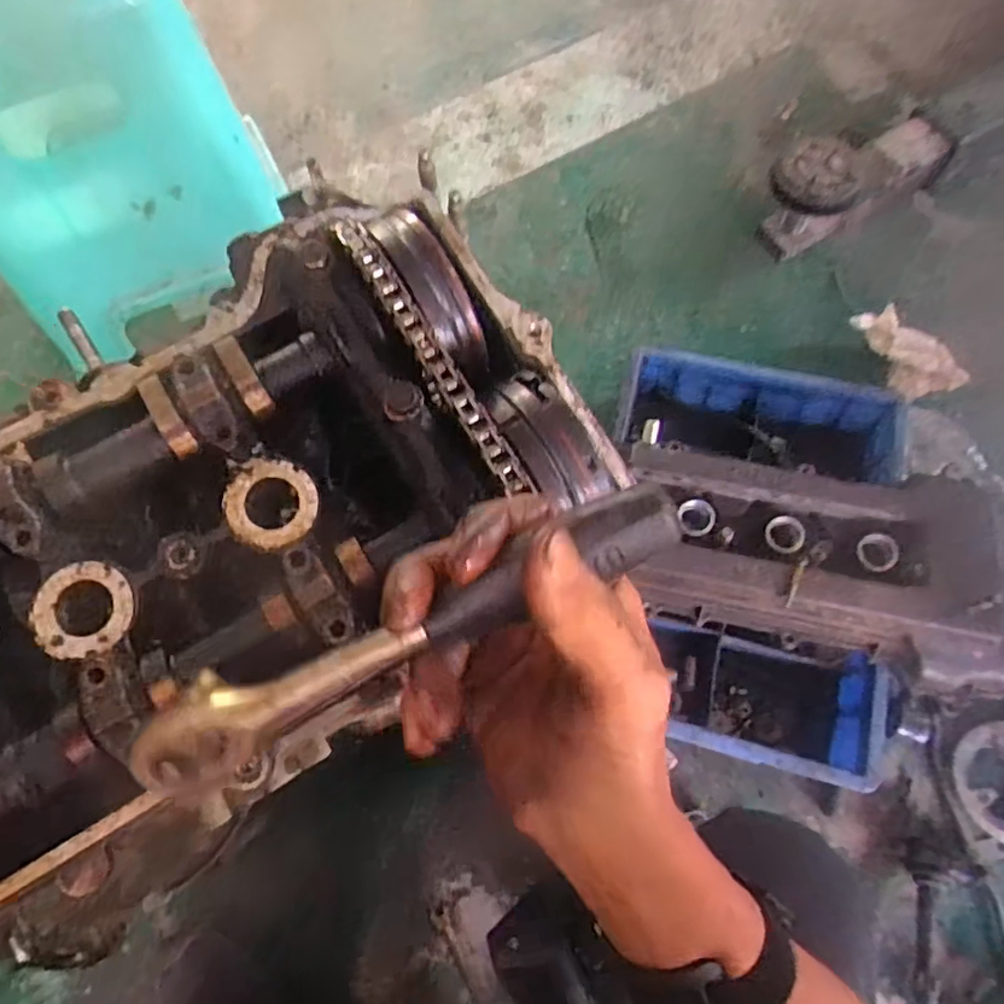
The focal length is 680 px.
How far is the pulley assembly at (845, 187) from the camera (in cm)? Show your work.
Endpoints: (759, 234), (947, 133)
Physical span ≈ 27.9 cm
Apparent span = √((947 - 759)² + (234 - 133)²) = 213 px
Distance from the camera = focal length × physical span / apparent span = 680 × 27.9 / 213 = 89.1 cm
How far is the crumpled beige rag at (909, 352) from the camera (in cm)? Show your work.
Endpoints: (849, 319), (968, 382)
Physical span ≈ 17.4 cm
Apparent span = √((968 - 849)² + (382 - 319)²) = 135 px
Distance from the camera = focal length × physical span / apparent span = 680 × 17.4 / 135 = 87.6 cm
